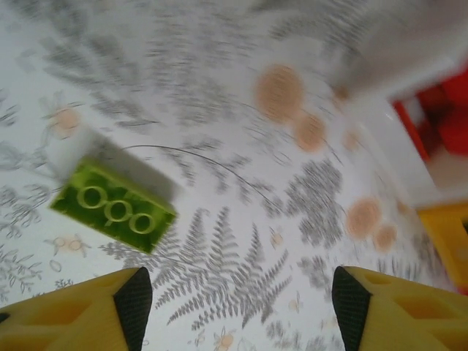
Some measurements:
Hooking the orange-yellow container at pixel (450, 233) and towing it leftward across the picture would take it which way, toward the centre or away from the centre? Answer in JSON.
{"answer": "toward the centre"}
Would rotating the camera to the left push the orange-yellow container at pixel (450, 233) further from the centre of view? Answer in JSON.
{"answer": "yes"}
